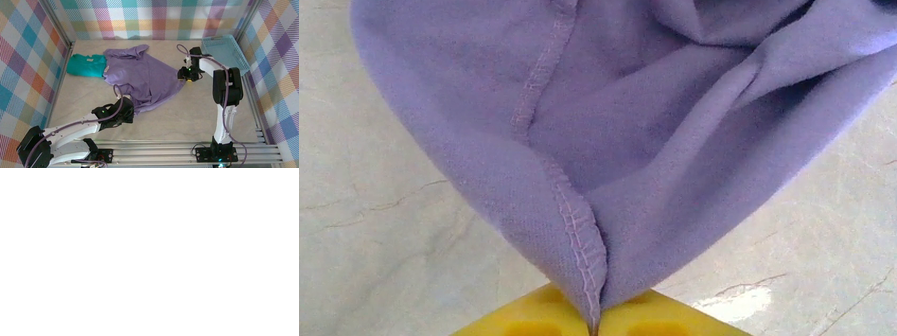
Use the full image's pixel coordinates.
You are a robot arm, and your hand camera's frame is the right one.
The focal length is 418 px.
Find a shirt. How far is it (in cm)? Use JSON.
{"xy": [660, 47], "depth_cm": 14.9}
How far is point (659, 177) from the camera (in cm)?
11.0
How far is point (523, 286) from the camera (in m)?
0.14
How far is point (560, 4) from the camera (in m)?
0.14
